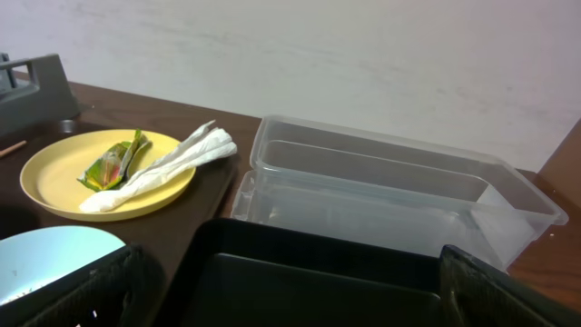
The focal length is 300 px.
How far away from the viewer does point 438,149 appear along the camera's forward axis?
38.0cm

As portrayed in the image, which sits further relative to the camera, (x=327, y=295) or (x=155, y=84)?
(x=155, y=84)

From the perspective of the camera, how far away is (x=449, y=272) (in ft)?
0.291

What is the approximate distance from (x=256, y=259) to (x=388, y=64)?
43.0 cm

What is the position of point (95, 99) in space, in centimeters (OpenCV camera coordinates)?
(-36.0, -11.8, 54.8)

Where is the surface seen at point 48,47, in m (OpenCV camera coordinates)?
(-0.468, -0.224, 0.571)

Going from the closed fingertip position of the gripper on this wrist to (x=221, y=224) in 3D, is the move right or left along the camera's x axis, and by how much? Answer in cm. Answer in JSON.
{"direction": "left", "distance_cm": 6.3}

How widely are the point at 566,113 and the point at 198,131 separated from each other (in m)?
0.680

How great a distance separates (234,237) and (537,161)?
0.671m

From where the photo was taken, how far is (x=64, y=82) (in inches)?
17.81

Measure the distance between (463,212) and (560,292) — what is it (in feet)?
0.650

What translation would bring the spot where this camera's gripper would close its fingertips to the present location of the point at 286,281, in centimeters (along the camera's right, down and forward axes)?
(-0.1, 8.0, 19.0)

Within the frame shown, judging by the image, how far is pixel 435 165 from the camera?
1.267ft

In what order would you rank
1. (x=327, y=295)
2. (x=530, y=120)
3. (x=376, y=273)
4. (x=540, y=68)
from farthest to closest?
1. (x=530, y=120)
2. (x=540, y=68)
3. (x=376, y=273)
4. (x=327, y=295)

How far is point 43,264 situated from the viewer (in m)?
0.231

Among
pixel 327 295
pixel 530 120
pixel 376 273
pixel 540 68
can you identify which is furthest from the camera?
pixel 530 120

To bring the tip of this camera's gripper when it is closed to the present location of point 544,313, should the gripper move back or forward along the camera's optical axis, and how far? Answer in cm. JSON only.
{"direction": "back", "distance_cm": 3.7}

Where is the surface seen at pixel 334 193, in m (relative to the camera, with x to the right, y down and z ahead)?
(0.044, 0.029, 0.277)

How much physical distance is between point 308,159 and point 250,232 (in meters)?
0.140

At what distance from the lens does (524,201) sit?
0.324 meters

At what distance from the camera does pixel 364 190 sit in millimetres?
269

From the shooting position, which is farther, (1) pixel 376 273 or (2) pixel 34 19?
(2) pixel 34 19

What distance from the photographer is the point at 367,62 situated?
1.783 ft

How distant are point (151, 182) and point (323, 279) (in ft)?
0.714

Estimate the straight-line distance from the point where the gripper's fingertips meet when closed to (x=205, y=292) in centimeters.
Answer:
19.8

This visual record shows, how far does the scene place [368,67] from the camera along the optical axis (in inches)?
21.61

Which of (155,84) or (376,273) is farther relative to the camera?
(155,84)
